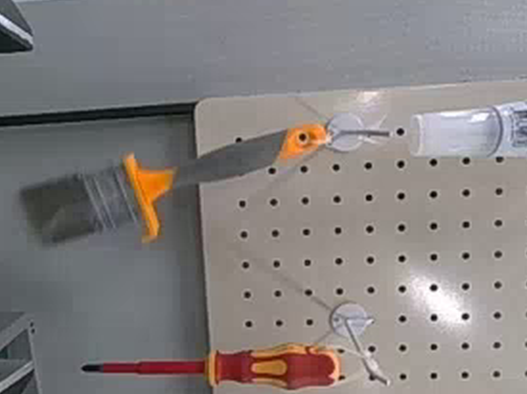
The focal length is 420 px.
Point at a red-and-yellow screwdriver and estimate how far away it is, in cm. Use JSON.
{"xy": [294, 366], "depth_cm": 30.5}
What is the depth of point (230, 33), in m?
0.394
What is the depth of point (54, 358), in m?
0.451
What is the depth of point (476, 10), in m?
0.376
